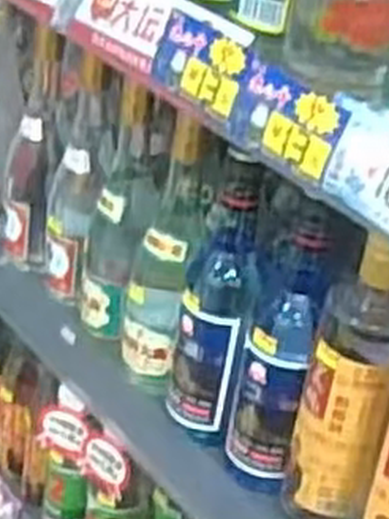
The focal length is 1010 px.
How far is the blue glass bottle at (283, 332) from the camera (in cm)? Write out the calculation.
Edges: (309, 210), (248, 486)
Physical span ≈ 21.3 cm
Apparent span = √((309 − 248)² + (486 − 210)²) = 283 px
Distance from the camera = focal length × physical span ÷ apparent span = 1010 × 21.3 ÷ 283 = 76.0 cm
